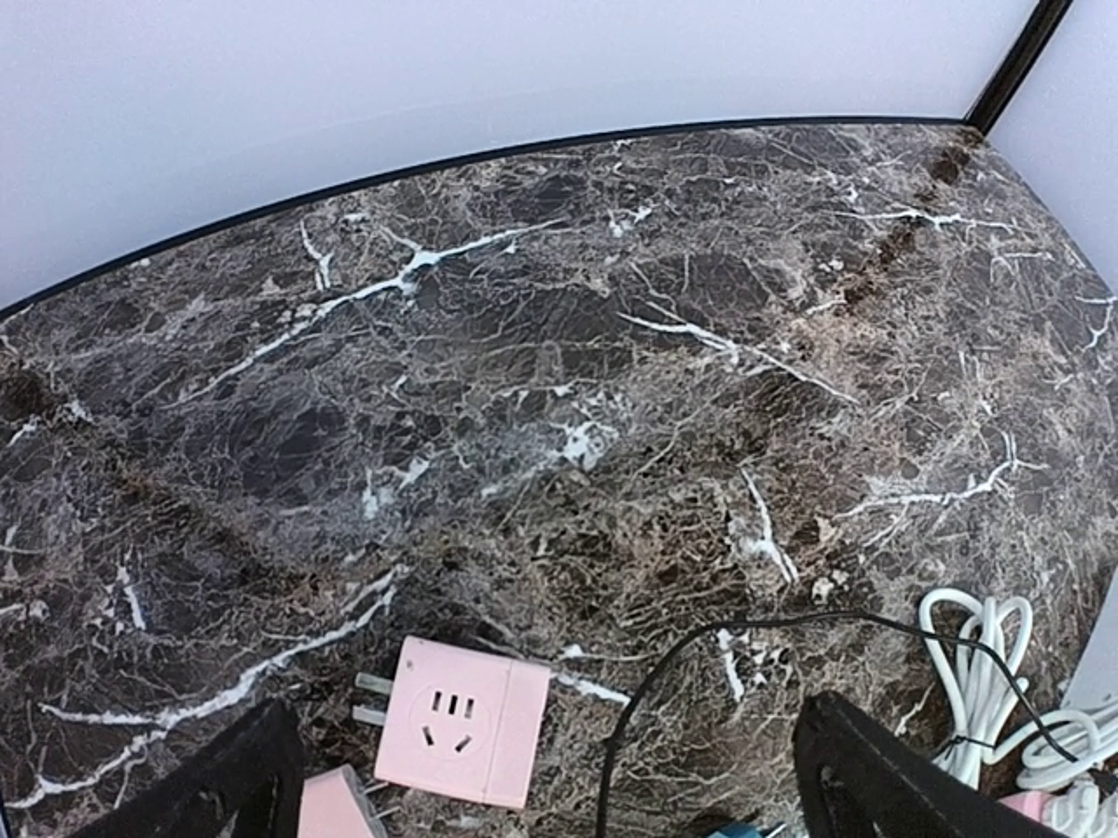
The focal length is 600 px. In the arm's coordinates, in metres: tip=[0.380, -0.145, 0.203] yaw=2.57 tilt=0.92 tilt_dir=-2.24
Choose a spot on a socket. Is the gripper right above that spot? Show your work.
Socket: pixel (463, 716)
Spot straight below the gripper: (513, 729)
Offset right in the image ~ -0.019 m
Offset up in the image ~ 0.004 m
Image right, in the arm's axes = (cos(yaw), sin(yaw)) = (cos(2.57), sin(2.57)) = (-0.841, 0.541)
Image up, in the arm's axes = (-sin(yaw), cos(yaw)) = (-0.541, -0.841)
Move = offset right * image right + offset up * image up = -0.019 * (-0.841, 0.541) + 0.004 * (-0.541, -0.841) = (0.014, -0.014) m
New position = tip + move = (0.380, -0.145) + (0.014, -0.014) = (0.394, -0.159) m
Distance to move = sqrt(0.014**2 + (-0.014)**2) = 0.01980 m
Lined up (within 0.02 m)? 0.01980 < 0.02, so yes
